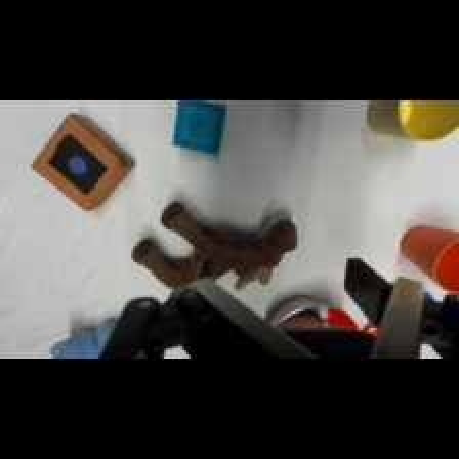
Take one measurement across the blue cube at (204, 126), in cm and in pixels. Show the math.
Actual span ≈ 5.8 cm
Edges: (174, 122), (223, 130)
Span in the image = √((223 − 174)² + (130 − 122)²) = 50 px
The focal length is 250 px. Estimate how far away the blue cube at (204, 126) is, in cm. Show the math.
Depth = focal length × actual span / span in the image = 250 × 5.8 / 50 = 29.0 cm
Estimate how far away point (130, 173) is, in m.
0.355
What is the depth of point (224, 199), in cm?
36.9
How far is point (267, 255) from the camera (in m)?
0.338
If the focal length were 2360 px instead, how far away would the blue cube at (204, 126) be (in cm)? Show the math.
Depth = focal length × actual span / span in the image = 2360 × 5.8 / 50 = 273.8 cm
